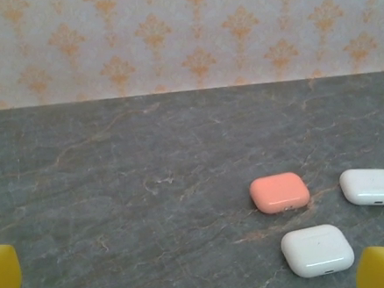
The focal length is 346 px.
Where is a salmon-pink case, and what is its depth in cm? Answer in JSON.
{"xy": [280, 192], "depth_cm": 36.6}
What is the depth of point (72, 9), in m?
0.534
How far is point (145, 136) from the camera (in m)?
0.497
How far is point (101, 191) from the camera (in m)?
0.415
